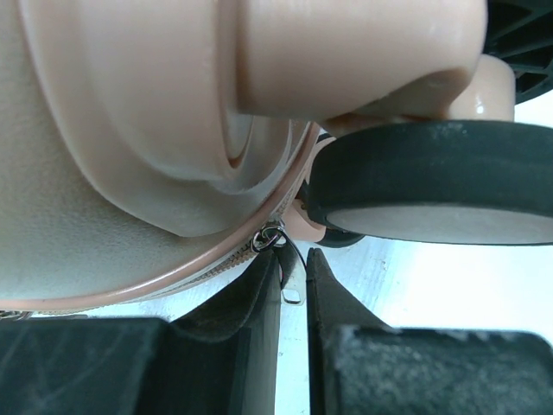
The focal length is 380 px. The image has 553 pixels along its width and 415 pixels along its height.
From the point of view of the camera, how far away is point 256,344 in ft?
0.202

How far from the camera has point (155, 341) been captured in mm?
34

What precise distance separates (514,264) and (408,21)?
24.4 centimetres

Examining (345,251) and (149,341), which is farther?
(345,251)

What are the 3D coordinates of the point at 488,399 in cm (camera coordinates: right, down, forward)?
(1.7, 1.6, 2.8)

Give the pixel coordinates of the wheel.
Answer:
[461,190]

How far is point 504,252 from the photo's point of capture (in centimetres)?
24.1

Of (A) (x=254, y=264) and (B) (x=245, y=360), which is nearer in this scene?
(B) (x=245, y=360)

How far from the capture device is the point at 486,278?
0.238m

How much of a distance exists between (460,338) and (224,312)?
2.32 inches

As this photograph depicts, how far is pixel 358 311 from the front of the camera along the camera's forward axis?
0.083m

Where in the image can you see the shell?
(73,130)

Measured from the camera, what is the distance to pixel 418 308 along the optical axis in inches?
9.23

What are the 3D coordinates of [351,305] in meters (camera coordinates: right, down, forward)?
(0.018, 0.023, 0.086)

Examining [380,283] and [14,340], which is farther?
[380,283]

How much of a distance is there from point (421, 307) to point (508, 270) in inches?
2.63

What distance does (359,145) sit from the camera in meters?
0.066

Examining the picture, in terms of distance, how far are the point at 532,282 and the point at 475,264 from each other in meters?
0.041

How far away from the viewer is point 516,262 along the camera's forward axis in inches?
9.43
